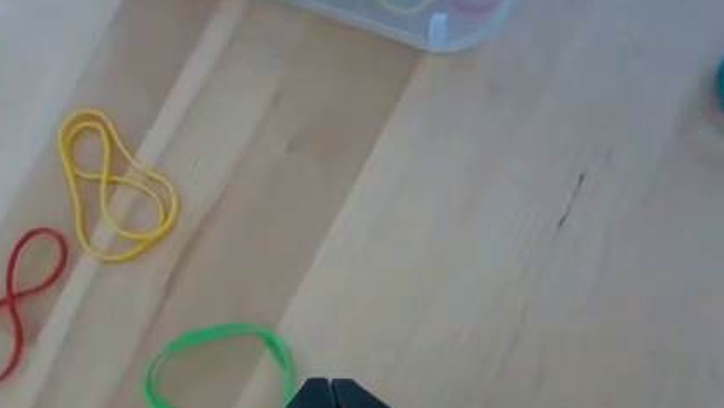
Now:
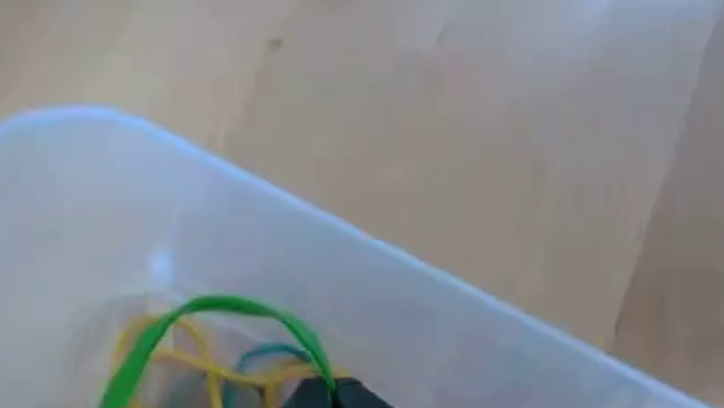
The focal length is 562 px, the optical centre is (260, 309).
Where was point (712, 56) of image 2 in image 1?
out of view
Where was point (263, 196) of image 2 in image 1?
out of view
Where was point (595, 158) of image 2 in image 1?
out of view
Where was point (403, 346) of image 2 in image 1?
out of view
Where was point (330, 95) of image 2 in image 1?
out of view
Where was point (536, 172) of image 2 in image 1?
out of view
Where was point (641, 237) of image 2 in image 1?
out of view
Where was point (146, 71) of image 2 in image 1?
out of view
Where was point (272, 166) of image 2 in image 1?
out of view
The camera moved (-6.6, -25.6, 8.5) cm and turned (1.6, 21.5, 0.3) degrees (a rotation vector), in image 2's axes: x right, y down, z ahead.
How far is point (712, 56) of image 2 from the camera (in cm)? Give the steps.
Same point in image 1: out of view, so can't triangulate
Depth ≈ 20.7 cm
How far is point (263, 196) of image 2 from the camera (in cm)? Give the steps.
Same point in image 1: out of view, so can't triangulate
Depth ≈ 17.5 cm
